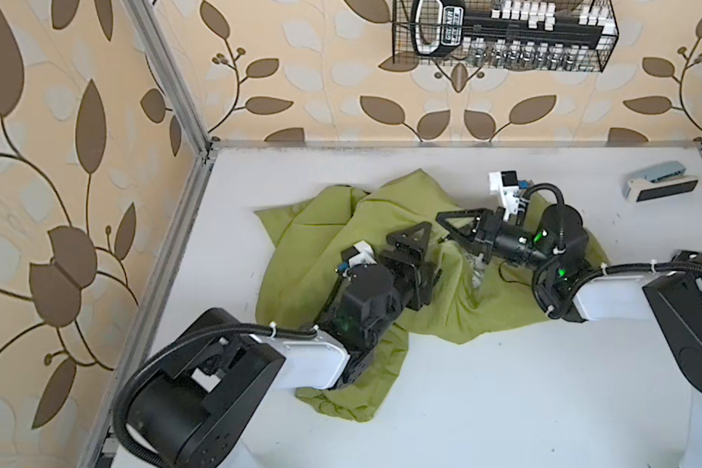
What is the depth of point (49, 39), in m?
0.784
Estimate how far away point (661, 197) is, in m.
1.118
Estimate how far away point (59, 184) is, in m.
0.795
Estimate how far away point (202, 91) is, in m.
1.161
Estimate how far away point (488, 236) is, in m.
0.786
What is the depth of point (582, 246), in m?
0.739
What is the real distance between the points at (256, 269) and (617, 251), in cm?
69.9
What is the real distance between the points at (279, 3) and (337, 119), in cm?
29.2
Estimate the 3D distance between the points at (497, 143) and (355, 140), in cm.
33.5
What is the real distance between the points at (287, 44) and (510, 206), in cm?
56.3
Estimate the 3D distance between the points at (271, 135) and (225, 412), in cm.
88.3
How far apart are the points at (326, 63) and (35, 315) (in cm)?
66.3
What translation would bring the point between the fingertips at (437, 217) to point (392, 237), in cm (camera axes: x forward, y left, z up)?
-4.7, 7.0, -2.9
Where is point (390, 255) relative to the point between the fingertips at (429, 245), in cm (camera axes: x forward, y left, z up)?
-9.0, 6.0, -0.6
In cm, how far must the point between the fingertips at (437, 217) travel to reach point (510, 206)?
11.7
